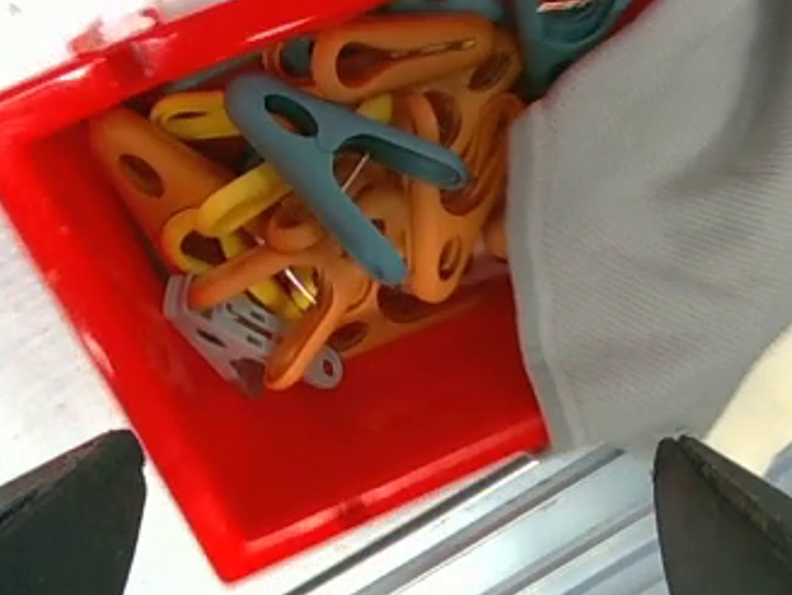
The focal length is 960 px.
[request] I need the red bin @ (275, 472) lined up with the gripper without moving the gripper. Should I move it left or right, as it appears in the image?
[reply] right
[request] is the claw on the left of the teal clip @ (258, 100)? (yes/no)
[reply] No
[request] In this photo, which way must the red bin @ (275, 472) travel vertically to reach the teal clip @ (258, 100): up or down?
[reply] up
